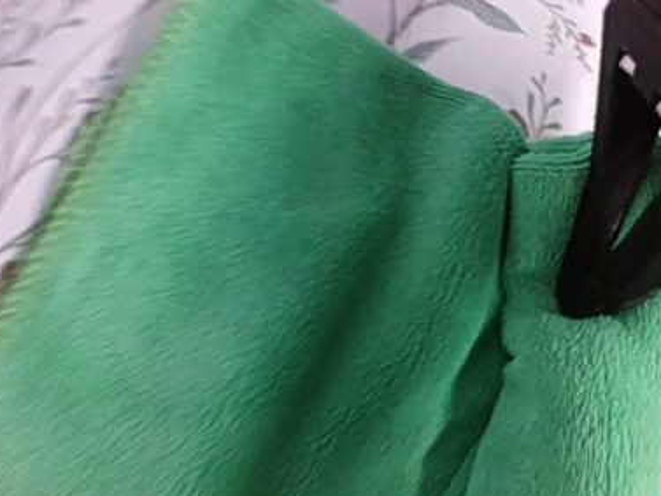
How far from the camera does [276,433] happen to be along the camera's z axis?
128 mm

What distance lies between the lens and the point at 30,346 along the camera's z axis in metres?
0.12

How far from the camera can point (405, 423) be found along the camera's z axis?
0.13 m

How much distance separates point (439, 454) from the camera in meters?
0.13

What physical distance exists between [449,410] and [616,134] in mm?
77

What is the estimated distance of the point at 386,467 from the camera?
5.18 inches

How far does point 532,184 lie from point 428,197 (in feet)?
0.09

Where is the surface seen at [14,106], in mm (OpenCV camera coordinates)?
(-81, -37, 137)

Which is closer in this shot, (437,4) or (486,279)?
(486,279)

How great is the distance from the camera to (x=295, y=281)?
0.14 meters

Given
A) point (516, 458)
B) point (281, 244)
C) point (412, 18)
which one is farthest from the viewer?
point (412, 18)

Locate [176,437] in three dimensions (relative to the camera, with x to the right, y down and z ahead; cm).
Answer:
(-3.4, 4.0, 12.3)

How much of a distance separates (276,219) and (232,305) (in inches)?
0.91

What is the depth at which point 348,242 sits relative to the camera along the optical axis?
14.4 centimetres

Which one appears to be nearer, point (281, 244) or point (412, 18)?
point (281, 244)

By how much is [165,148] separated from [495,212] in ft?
0.28

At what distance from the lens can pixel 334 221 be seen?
0.473 ft

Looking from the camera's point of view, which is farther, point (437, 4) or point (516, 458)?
point (437, 4)

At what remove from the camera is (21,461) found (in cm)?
11.6

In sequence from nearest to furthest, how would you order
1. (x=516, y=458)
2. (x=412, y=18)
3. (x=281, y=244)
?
1. (x=516, y=458)
2. (x=281, y=244)
3. (x=412, y=18)

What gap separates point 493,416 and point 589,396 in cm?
2.6

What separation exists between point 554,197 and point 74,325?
0.12 m

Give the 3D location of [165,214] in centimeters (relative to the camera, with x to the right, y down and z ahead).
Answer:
(-3.8, -0.8, 13.6)
